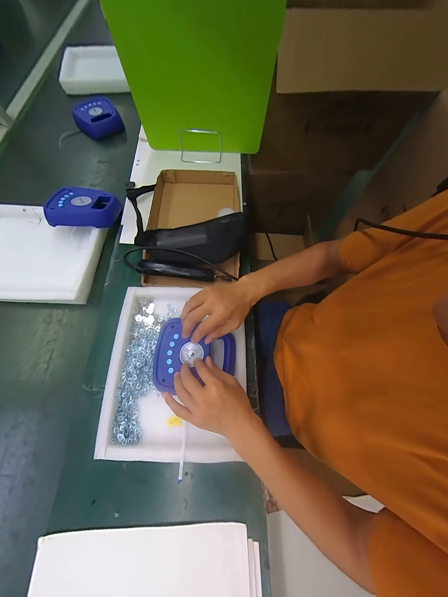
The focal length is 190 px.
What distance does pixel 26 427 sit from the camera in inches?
16.22

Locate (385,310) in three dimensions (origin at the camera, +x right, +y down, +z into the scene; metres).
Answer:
(0.235, 0.017, 0.278)

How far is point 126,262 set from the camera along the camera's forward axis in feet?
1.622

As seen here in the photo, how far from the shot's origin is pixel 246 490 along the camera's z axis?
0.381m

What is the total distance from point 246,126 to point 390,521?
1.237 meters

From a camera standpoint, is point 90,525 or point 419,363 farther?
point 90,525

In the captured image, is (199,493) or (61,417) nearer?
(199,493)

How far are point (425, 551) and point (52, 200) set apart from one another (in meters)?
0.926

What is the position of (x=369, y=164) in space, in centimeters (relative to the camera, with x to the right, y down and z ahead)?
(82.6, -75.7, 108.1)

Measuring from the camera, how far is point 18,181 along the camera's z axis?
804mm

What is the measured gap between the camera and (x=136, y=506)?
368mm

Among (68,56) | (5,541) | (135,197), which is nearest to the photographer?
(5,541)

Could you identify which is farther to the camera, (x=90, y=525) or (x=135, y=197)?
(x=135, y=197)

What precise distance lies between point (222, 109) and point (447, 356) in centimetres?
102.8

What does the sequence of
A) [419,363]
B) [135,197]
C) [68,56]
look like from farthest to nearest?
[68,56] > [135,197] > [419,363]

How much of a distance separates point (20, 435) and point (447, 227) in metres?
0.815

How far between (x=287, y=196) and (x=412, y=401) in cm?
122.5

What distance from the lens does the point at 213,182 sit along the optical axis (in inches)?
25.46

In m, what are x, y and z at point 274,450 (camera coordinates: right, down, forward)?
(0.084, 0.254, 0.319)

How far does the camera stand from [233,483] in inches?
15.26

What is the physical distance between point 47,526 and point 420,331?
2.201 feet

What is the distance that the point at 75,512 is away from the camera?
1.168 ft

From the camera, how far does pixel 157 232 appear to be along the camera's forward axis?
54.2 cm
